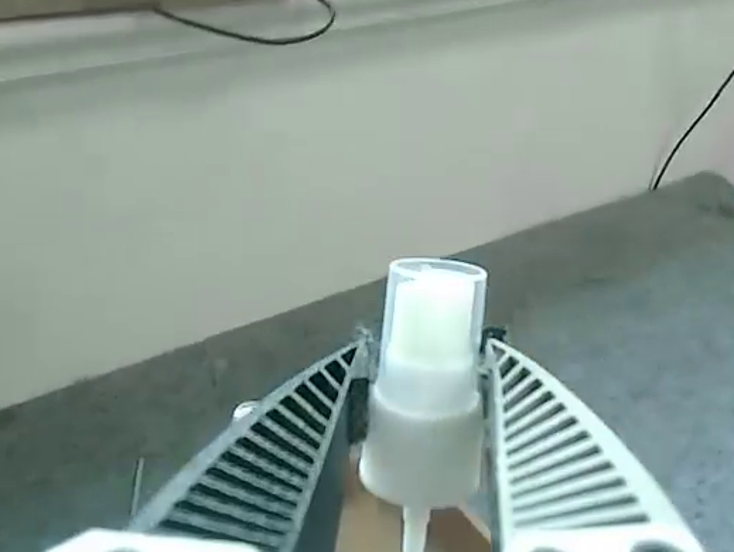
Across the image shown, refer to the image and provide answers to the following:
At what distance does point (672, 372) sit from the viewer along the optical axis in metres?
0.49

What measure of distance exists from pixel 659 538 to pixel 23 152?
410mm

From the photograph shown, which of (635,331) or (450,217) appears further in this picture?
(450,217)

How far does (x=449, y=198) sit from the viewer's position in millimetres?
569

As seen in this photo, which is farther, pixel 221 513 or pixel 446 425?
pixel 446 425

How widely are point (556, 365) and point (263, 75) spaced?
0.31m

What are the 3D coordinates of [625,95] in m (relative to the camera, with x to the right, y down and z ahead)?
(0.245, -0.171, 0.592)

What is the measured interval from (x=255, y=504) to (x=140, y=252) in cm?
40.2

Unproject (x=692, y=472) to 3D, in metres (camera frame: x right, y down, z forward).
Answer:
(0.219, 0.132, 0.423)

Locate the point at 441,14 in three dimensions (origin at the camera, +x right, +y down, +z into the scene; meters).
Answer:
(0.054, -0.188, 0.456)

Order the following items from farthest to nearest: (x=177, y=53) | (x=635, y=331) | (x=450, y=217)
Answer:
(x=450, y=217)
(x=635, y=331)
(x=177, y=53)

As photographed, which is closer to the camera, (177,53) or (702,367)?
(177,53)

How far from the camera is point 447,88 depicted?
1.636ft

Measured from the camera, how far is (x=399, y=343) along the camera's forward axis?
12.9 centimetres

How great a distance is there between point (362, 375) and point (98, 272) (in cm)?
37.8

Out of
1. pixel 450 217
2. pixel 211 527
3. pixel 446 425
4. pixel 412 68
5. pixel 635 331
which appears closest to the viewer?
pixel 211 527

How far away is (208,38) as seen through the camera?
0.37 meters

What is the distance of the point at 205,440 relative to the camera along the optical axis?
45.6 cm

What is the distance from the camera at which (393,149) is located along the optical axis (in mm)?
510

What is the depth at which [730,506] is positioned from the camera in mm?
403

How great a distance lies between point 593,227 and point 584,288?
10.2cm

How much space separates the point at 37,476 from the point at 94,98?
0.25 metres

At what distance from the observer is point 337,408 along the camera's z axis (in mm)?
117
